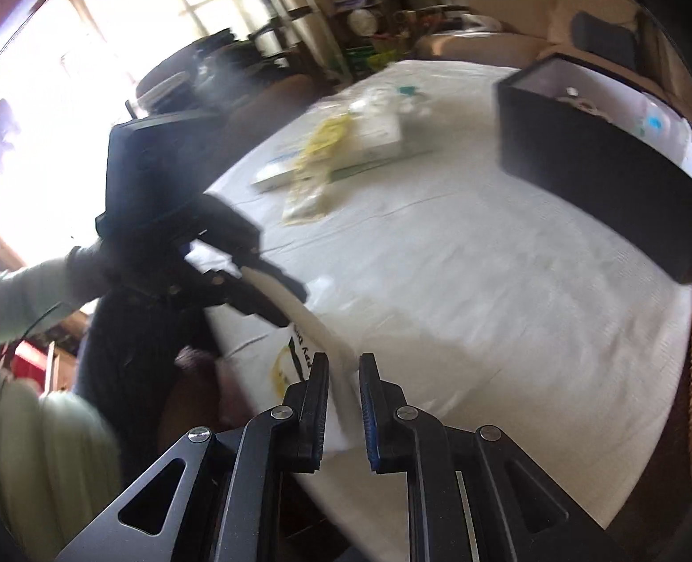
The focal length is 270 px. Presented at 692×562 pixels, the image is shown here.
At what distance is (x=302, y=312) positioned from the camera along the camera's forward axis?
0.157 meters

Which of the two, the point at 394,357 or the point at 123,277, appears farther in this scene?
the point at 394,357

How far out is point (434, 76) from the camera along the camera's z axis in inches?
21.36

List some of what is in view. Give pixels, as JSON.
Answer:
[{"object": "plastic bag", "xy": [277, 370]}]

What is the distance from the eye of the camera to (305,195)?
0.375m

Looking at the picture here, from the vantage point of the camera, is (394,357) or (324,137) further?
(324,137)

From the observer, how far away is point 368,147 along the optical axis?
0.365 meters

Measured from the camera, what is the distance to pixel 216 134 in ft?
0.481

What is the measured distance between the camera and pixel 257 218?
0.418 meters

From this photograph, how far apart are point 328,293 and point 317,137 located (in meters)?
0.286

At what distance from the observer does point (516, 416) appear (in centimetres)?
15.8

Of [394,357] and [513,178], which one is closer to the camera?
[394,357]

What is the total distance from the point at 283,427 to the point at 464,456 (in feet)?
0.178

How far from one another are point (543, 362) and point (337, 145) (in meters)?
0.383

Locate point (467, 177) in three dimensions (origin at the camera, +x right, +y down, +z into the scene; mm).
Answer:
(154, -132, 307)

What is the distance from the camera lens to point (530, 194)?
258 mm

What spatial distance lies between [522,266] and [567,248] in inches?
2.40

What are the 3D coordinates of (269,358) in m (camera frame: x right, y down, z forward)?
(-0.079, 0.080, 0.267)
